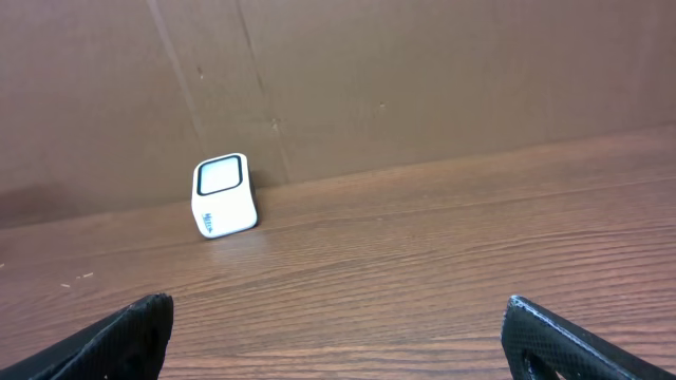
[request] how far away is the brown cardboard wall at (424,73) from the camera in this shot
[reply] around 56.2 centimeters
[request] how far away is the scanner at (223,195) from the camera in this shot
[reply] around 51.7 centimeters
[request] how far away is pixel (220,120) from the camera in this shot
[reply] around 62.9 centimeters
[request] how far away is pixel (288,212) from the camera in this shot
[reply] around 56.1 centimeters
[request] how far away is pixel (575,21) from the camera in this shot
[reply] around 51.2 centimeters
[request] how far away is pixel (52,242) from the camera in this shot
[reply] around 64.8 centimeters
[request] What is the true 3D distance from the scanner at (223,195) to the brown cardboard wall at (424,73)?
[reply] around 37.6 centimeters
